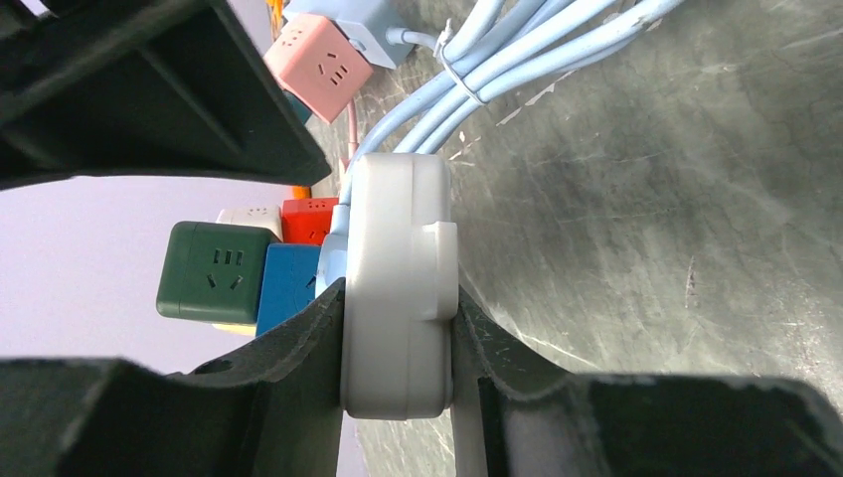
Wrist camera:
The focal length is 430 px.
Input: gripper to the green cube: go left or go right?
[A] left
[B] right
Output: [A]
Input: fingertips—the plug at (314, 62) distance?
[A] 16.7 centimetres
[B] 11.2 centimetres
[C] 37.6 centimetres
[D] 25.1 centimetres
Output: [D]
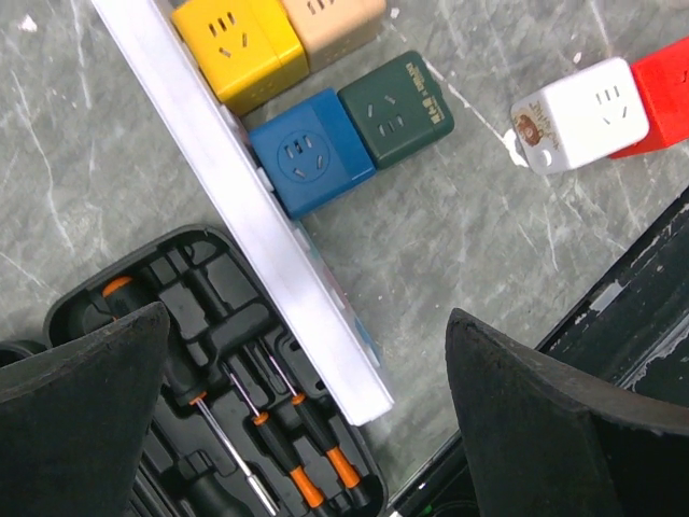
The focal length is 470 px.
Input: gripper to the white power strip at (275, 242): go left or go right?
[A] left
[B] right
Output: [A]
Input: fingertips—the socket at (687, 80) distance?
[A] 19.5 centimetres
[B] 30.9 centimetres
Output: [B]
